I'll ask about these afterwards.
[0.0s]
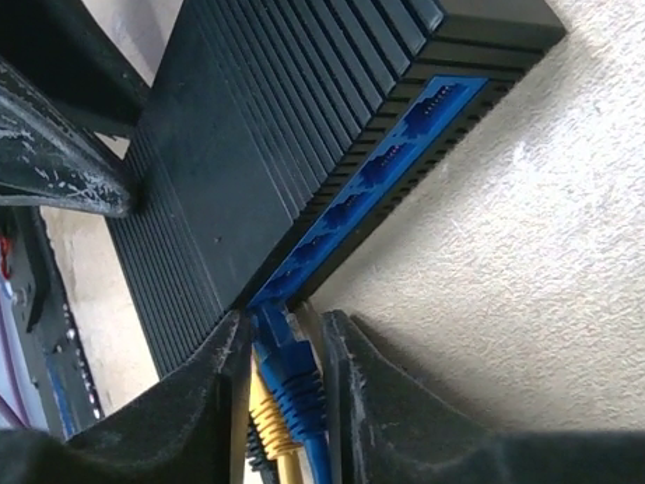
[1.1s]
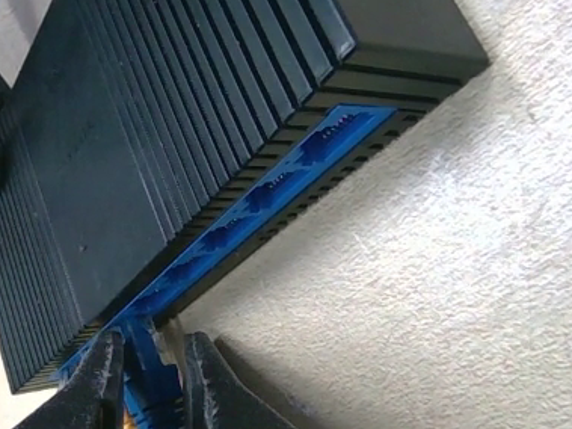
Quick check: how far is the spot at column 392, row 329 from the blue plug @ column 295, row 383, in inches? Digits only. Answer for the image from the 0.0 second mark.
1.0

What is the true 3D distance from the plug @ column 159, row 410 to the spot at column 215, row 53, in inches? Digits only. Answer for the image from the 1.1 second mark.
2.9

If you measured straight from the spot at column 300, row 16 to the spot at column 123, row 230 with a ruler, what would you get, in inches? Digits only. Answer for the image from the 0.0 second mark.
4.2

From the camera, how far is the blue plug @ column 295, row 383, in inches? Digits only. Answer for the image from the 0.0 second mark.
5.5

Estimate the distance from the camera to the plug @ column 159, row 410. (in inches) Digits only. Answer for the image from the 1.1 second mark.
5.2

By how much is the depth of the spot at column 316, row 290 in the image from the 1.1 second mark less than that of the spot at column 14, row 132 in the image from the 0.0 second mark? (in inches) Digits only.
1.2

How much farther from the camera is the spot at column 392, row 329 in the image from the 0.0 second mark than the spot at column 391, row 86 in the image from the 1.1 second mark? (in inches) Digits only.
1.6

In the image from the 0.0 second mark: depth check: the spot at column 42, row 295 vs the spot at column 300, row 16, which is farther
spot at column 42, row 295

